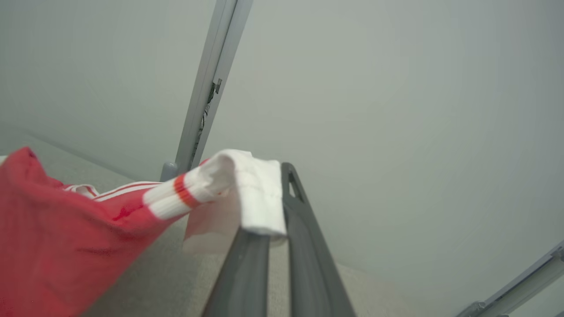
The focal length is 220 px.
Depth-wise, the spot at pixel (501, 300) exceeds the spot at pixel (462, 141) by 152 mm.
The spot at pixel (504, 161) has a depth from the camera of 490 mm.
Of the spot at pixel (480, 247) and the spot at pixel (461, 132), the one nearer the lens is the spot at pixel (461, 132).
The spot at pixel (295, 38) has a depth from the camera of 448 mm.
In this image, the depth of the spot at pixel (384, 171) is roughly 534 mm.
